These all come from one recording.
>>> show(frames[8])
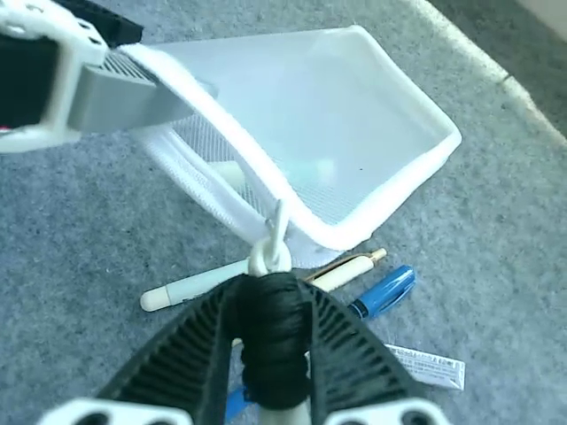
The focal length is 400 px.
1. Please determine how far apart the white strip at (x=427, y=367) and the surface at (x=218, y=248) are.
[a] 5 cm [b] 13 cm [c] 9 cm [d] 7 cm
b
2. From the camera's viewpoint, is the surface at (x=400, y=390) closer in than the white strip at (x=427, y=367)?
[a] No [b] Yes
b
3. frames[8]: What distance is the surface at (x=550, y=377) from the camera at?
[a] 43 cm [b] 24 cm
b
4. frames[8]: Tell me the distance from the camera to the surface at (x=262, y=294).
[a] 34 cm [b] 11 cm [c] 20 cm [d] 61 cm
b
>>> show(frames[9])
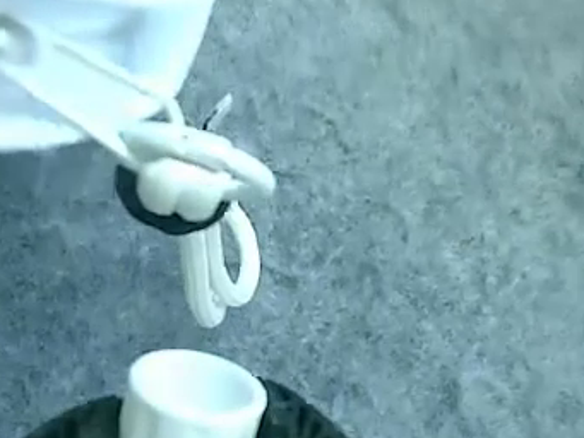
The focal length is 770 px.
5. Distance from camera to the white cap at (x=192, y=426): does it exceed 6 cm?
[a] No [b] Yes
b
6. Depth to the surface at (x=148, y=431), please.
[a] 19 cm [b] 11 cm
b
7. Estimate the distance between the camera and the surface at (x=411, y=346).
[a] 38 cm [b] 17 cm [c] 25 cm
c
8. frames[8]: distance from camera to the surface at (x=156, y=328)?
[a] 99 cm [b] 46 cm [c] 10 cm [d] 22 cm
d
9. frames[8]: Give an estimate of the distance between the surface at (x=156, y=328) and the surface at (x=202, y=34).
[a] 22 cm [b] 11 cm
a
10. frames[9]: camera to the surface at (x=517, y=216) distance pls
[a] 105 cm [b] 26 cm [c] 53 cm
b
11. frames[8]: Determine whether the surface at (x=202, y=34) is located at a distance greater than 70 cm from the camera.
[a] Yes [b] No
b
